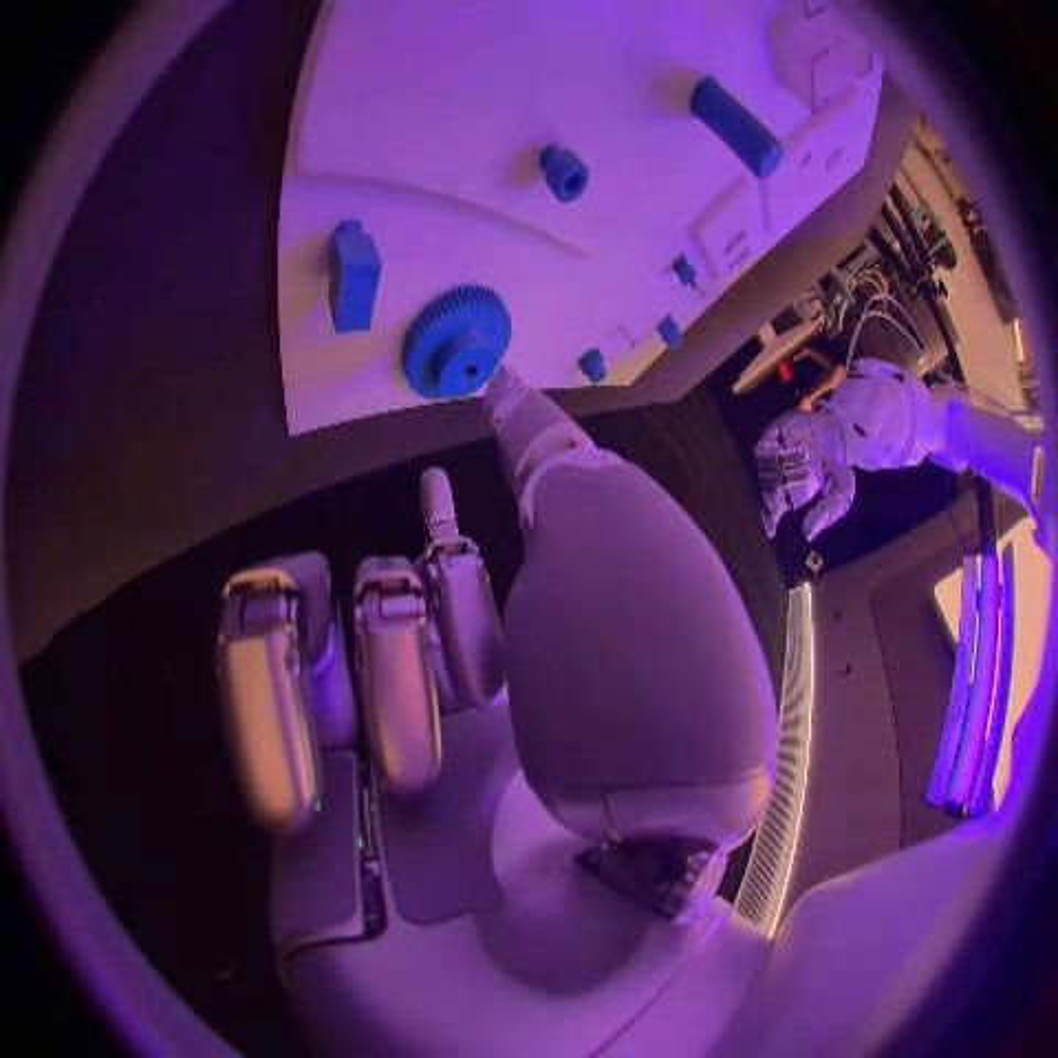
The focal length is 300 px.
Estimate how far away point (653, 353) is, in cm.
33.1
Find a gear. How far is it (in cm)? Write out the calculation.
Location: (457, 340)
Endpoints: (412, 388), (500, 301)
Span in pixels = √((500 - 412)² + (388 - 301)²) = 124 px
Physical span ≈ 5.7 cm
Depth = focal length · physical span / span in pixels = 300 · 5.7 / 124 = 13.8 cm
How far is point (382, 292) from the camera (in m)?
0.102
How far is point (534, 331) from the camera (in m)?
0.186
